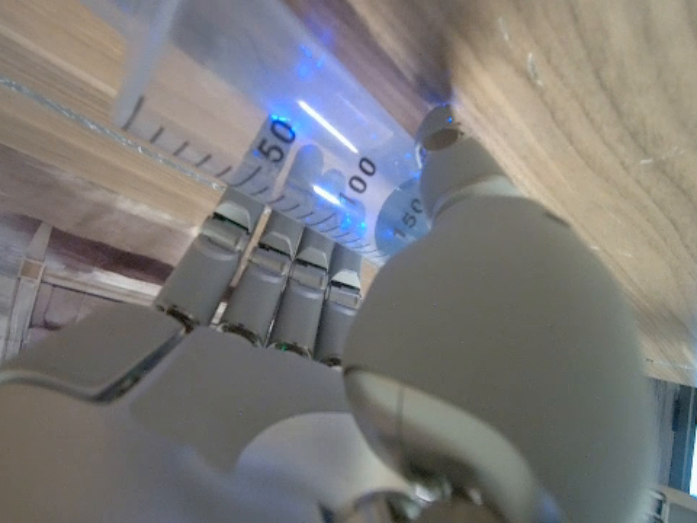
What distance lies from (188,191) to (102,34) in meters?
0.22

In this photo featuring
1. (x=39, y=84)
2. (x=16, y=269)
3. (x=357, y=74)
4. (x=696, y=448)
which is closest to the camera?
(x=357, y=74)

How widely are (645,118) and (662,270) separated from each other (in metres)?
0.15

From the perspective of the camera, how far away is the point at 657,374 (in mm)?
624

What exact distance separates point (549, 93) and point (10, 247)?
55.8 centimetres

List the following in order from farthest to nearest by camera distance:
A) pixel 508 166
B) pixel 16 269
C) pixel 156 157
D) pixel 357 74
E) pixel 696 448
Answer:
pixel 696 448 → pixel 16 269 → pixel 156 157 → pixel 508 166 → pixel 357 74

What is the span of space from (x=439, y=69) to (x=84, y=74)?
197mm

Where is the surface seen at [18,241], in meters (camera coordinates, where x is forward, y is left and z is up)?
(0.375, 0.421, 0.023)

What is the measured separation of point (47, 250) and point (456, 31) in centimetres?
51.3

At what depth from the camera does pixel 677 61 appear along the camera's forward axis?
9.8 centimetres

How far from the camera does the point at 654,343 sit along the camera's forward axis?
41.8cm

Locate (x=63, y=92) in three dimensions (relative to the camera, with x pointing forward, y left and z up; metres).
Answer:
(0.205, 0.193, 0.106)

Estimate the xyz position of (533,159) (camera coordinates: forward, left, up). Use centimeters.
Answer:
(15.1, -7.9, 4.1)

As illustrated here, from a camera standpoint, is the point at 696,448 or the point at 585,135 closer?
the point at 585,135

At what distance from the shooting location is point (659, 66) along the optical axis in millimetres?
100

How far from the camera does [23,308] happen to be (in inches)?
14.79

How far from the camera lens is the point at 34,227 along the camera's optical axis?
0.38 meters

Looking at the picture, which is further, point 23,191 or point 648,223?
point 23,191

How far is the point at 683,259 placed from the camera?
0.20 meters

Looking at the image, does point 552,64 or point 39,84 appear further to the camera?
point 39,84

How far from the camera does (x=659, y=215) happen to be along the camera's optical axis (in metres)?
0.17

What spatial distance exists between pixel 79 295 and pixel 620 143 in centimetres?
54.0

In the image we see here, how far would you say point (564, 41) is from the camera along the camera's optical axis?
0.327ft
